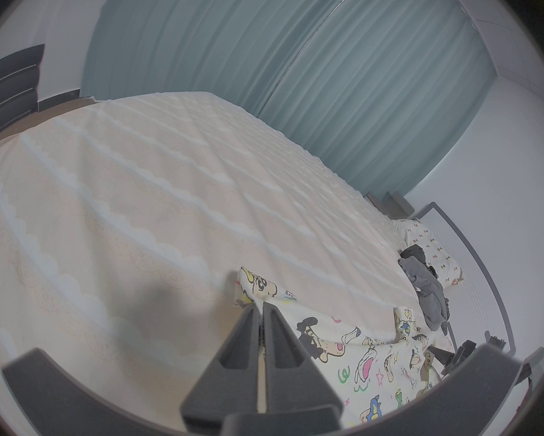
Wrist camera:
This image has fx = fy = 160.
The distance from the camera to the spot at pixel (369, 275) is 33.6 cm.
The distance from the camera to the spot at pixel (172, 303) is 10.3 cm.
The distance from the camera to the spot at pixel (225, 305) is 12.7 cm.
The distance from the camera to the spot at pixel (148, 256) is 11.4 cm.
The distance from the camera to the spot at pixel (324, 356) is 12.7 cm.
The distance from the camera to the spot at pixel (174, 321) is 9.5 cm.
